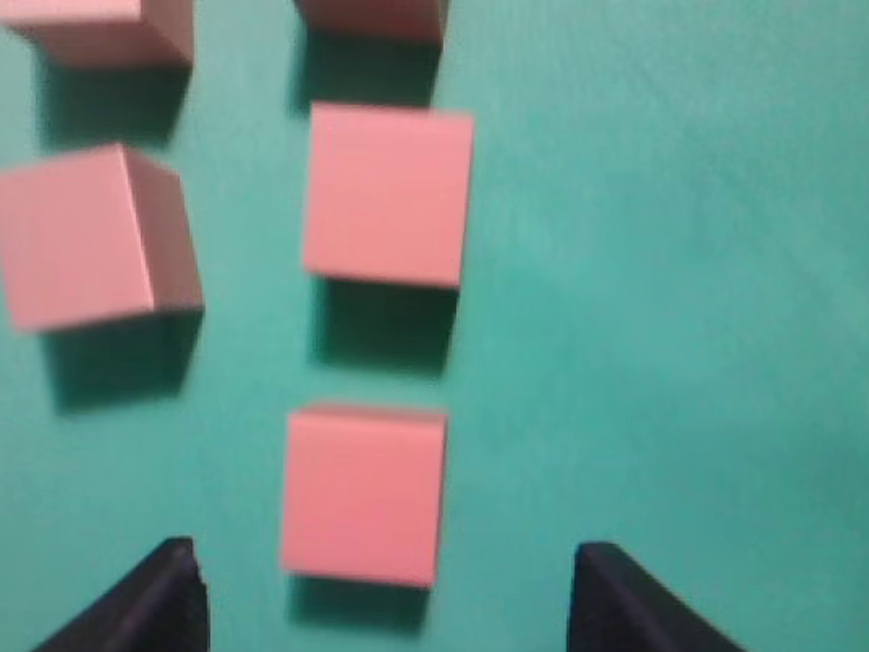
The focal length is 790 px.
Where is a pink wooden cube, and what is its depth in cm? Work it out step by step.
Position in the image: (86, 33)
Edges: (18, 33), (193, 33)
Size in the image = 193 − 18 = 175 px
Physical size ≈ 3.4 cm
Depth = focal length × physical size / size in the image = 790 × 3.4 / 175 = 15.3 cm
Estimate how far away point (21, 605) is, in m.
0.19
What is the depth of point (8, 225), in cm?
15.4
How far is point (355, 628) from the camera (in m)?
0.19
